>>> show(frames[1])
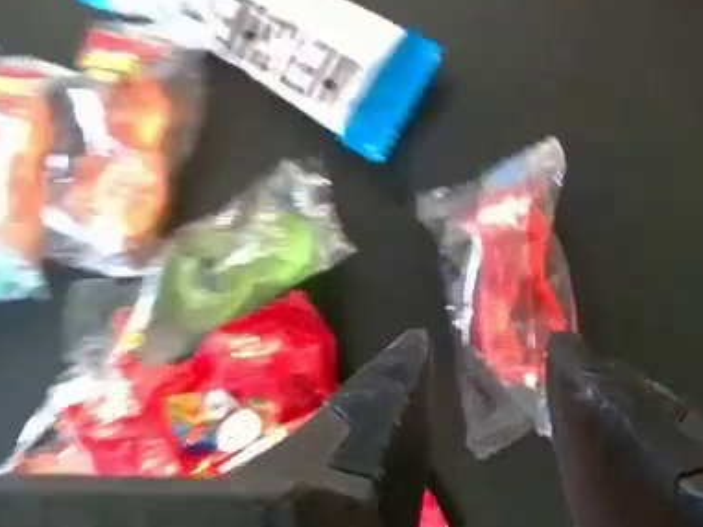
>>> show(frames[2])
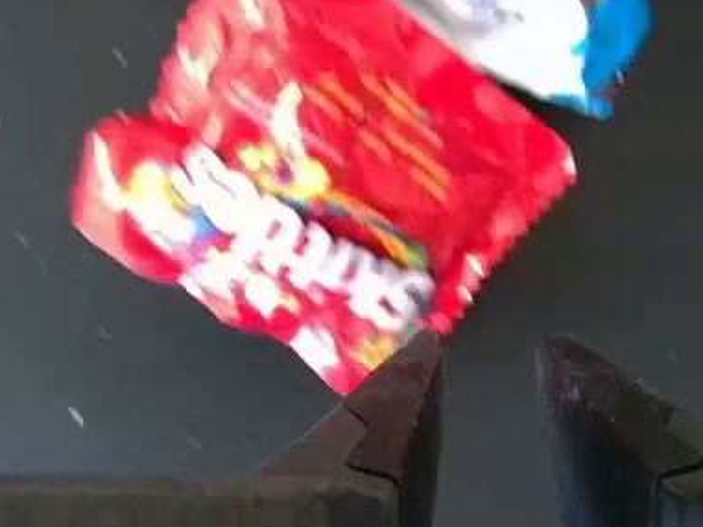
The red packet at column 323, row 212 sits 4.3 cm from the gripper's fingertips.
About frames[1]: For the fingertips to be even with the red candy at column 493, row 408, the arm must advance 3.2 cm.
